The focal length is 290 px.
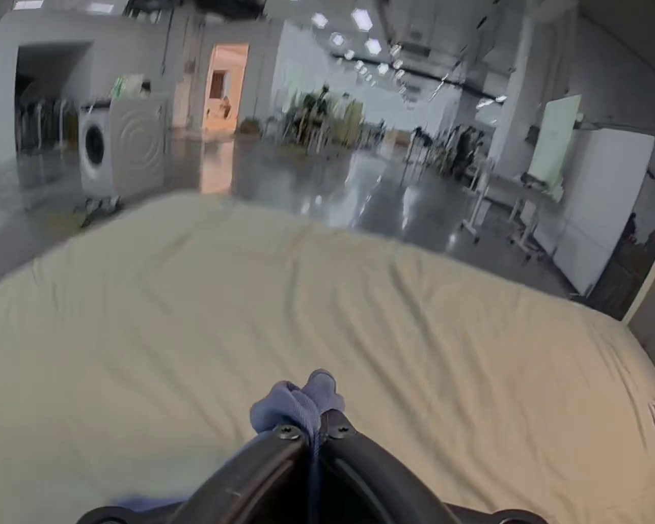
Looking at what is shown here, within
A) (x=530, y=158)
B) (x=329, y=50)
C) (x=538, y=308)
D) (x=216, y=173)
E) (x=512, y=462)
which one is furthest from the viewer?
(x=329, y=50)

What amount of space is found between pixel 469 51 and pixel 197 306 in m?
7.96

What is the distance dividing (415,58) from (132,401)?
777.2cm

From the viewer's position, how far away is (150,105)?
1817 mm

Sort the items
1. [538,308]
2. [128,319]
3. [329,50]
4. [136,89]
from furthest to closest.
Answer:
[329,50] → [136,89] → [538,308] → [128,319]

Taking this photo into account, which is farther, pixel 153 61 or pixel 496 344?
pixel 153 61

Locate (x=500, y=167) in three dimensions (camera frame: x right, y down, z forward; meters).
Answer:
(3.360, -1.879, 4.849)

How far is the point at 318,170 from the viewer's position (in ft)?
14.25

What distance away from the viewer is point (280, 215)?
37.78 inches

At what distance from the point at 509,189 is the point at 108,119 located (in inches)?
144.62

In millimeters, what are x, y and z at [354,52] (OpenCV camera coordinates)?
(705, -5079, 5875)

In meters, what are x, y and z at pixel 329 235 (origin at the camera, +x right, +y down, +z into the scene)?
(0.007, -0.084, 0.894)

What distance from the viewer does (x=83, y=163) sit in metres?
1.81

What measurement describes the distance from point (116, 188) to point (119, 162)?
0.678 feet

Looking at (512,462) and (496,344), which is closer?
(512,462)

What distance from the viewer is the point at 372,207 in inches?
124.97

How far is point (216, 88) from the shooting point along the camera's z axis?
19.782 ft

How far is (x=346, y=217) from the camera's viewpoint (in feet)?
8.91

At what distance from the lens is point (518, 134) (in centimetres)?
451.8

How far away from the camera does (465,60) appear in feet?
17.73

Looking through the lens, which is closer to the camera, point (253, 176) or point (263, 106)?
point (253, 176)

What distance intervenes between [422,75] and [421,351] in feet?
24.01

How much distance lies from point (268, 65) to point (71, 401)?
7208 millimetres
